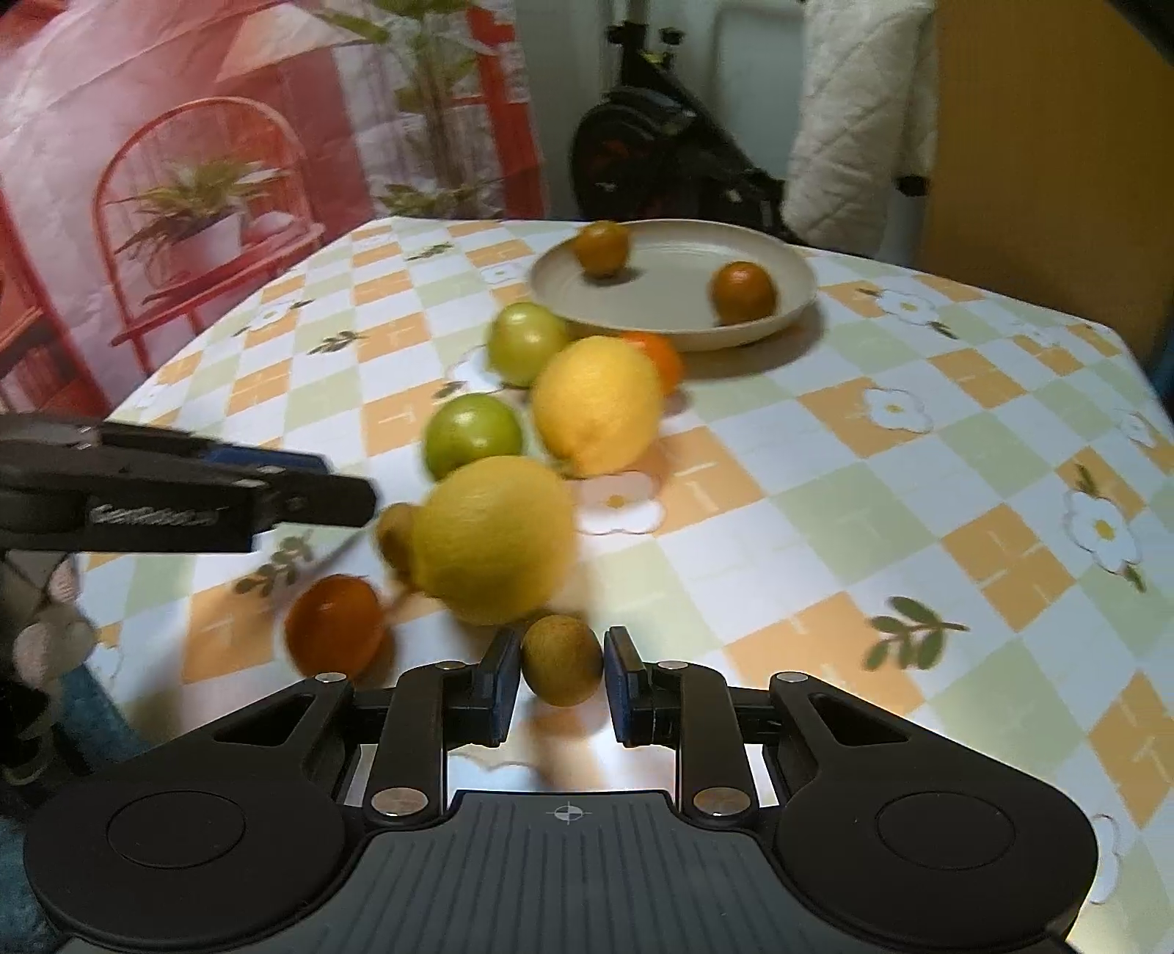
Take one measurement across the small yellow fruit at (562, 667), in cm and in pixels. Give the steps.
Real size: about 2.4 cm
Opposite edges: (562, 616), (562, 706)
Apparent size = 706 - 616 = 90 px
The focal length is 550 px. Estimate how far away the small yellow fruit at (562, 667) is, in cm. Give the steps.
Distance from the camera = focal length * real size / apparent size = 550 * 2.4 / 90 = 14.7 cm
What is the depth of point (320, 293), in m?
0.47
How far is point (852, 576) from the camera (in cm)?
19.3
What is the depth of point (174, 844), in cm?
3.9
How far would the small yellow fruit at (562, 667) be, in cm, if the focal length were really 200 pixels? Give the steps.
Distance from the camera = focal length * real size / apparent size = 200 * 2.4 / 90 = 5.3 cm
